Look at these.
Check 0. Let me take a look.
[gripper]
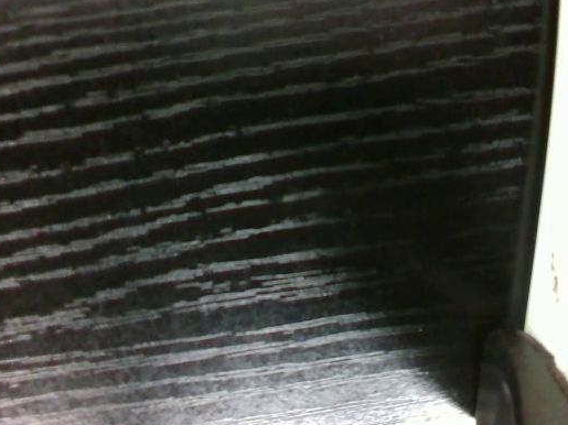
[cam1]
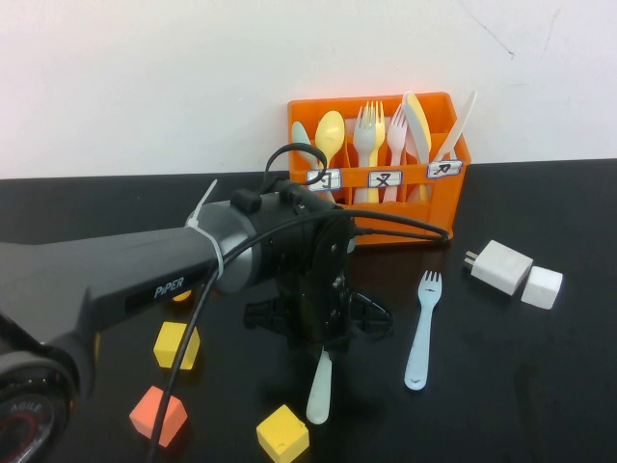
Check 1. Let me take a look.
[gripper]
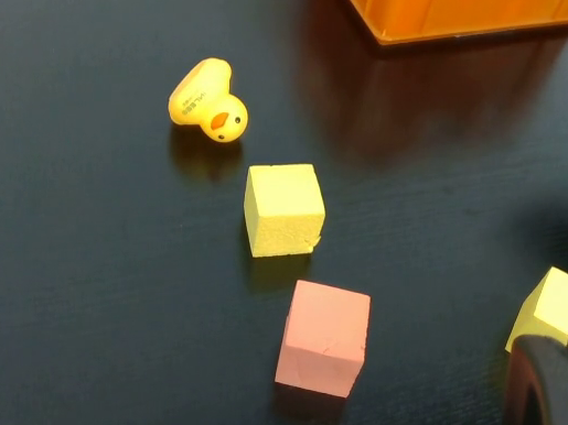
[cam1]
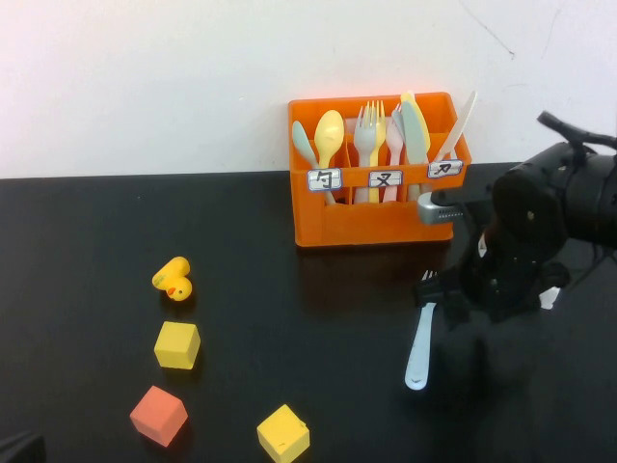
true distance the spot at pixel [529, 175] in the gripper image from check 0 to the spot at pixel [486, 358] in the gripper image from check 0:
34 millimeters
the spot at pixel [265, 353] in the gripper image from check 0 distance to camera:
124 millimeters
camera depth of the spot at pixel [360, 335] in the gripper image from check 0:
124 millimeters
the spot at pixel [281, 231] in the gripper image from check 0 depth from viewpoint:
119 millimeters
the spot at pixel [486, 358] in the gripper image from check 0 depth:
109 millimeters
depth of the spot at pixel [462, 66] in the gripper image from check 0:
114 millimeters
